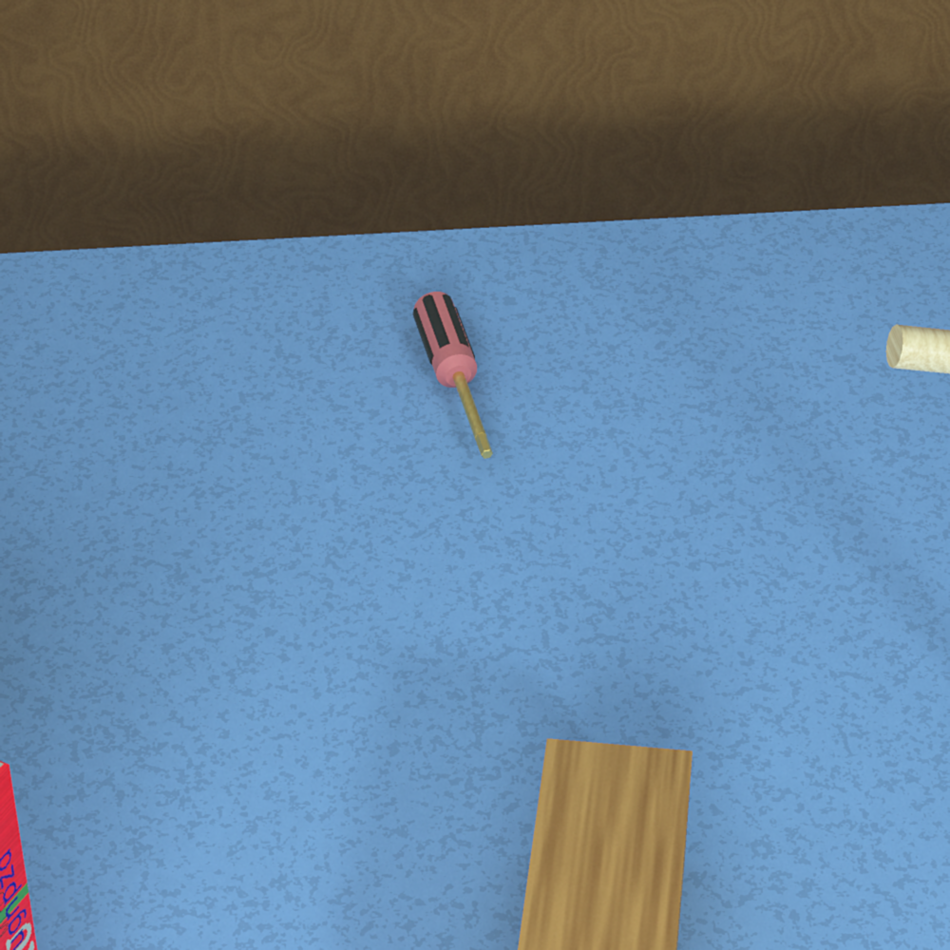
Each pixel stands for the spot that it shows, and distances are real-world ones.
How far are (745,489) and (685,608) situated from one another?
6.8 cm

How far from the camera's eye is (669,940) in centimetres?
80.7

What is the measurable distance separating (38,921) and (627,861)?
0.187 m

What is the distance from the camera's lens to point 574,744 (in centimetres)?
86.5

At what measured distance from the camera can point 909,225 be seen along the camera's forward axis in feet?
3.796

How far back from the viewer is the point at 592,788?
0.852 m

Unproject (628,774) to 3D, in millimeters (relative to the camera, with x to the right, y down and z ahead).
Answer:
(46, 90, 856)

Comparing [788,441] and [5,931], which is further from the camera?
[788,441]

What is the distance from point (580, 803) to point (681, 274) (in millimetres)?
340

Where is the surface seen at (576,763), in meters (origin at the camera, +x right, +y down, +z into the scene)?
(0.031, 0.087, 0.859)

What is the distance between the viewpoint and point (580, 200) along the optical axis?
145.4 centimetres

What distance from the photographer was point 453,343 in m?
1.071

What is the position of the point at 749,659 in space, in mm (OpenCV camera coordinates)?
(93, 63, 965)

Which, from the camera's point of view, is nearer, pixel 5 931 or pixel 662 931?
pixel 5 931

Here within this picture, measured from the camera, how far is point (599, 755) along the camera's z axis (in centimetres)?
86.2

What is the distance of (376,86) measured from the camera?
139.8 cm

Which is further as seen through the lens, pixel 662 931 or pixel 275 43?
pixel 275 43

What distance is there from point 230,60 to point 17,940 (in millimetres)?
737

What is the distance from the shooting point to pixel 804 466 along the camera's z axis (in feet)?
3.419

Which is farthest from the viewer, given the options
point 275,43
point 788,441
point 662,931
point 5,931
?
point 275,43

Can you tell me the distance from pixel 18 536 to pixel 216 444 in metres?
0.084

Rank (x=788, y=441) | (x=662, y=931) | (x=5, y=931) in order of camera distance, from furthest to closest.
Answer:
(x=788, y=441), (x=662, y=931), (x=5, y=931)

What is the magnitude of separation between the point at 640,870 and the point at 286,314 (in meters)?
0.357
